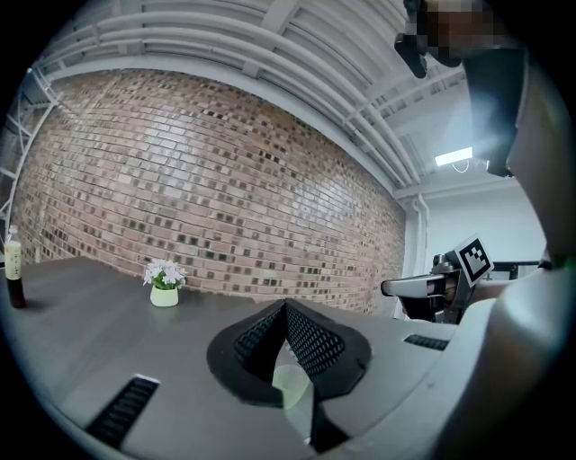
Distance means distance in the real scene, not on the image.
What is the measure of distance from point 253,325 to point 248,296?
3.002ft

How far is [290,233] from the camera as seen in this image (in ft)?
3.356

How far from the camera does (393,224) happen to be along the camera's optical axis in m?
2.046

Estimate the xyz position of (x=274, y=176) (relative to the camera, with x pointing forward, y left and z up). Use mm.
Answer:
(986, 99, 394)

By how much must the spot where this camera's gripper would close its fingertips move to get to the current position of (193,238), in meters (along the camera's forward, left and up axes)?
(0.600, 0.565, -0.006)

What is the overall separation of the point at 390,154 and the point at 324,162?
3.415ft

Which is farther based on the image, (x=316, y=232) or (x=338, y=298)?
(x=338, y=298)

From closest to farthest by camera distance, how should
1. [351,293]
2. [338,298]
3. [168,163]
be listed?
[168,163], [338,298], [351,293]

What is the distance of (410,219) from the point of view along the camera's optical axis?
2.396 m

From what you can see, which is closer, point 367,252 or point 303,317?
point 303,317

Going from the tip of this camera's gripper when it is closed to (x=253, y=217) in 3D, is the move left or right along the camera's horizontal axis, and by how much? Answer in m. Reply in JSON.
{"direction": "left", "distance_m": 0.241}

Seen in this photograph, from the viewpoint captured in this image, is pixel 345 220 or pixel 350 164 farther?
pixel 350 164

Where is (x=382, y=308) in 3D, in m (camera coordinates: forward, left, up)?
(1.815, -1.574, -1.350)

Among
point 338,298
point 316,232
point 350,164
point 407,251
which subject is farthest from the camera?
point 407,251

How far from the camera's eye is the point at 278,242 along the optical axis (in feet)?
3.196

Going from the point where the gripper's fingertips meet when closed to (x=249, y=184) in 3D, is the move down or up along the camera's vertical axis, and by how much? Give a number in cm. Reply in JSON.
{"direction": "up", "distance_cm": 35.6}

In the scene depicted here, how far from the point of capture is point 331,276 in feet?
4.000

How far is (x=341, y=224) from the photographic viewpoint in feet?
4.321

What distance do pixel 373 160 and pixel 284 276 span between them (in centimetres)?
217.0

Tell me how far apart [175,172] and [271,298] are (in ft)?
3.477

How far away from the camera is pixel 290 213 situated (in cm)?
103.2

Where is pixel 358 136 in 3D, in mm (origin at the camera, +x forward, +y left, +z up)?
(1304, -824, 1085)

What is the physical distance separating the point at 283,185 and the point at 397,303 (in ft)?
10.611

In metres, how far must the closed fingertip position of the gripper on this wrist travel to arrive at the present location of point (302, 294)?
1.072

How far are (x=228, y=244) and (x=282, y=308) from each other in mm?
804

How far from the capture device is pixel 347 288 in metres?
1.341

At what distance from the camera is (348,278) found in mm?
1349
